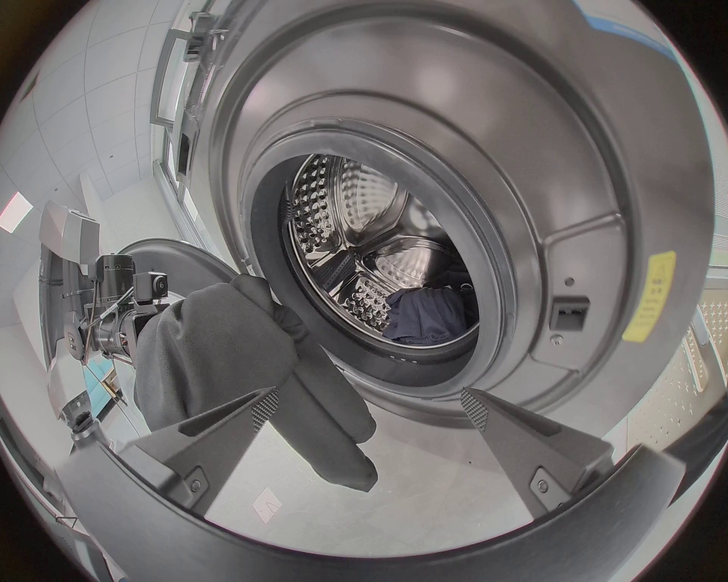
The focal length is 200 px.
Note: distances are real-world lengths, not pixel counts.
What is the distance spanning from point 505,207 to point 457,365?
0.18 m

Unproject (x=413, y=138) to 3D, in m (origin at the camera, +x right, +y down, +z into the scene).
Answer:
(0.024, -0.076, 0.082)

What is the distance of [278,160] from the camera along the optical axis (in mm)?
127

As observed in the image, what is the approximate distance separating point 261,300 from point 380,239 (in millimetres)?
387

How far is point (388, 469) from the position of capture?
0.38 m

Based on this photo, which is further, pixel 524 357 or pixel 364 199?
pixel 364 199

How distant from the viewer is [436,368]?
0.24 metres

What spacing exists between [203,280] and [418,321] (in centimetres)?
36.7

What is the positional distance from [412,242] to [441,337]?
9.24 inches

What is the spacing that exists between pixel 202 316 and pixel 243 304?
0.03 m

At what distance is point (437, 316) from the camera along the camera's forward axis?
1.063 feet

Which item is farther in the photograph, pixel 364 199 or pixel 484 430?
pixel 364 199

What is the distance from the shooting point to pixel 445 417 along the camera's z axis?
231 millimetres

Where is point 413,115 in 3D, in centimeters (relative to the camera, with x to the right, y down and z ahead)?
(2.4, -8.5, 7.4)

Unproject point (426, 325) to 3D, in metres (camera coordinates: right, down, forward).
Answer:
(0.106, 0.060, 0.325)

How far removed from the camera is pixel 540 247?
7.6 cm

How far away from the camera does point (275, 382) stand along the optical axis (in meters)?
0.14

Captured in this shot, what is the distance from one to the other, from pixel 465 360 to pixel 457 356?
0.03 meters

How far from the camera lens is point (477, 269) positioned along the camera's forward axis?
0.10m

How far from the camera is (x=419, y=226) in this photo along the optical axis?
0.40m

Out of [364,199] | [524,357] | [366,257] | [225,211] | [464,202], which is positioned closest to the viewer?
[464,202]

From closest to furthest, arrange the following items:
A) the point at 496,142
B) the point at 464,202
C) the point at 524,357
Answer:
the point at 496,142 → the point at 464,202 → the point at 524,357
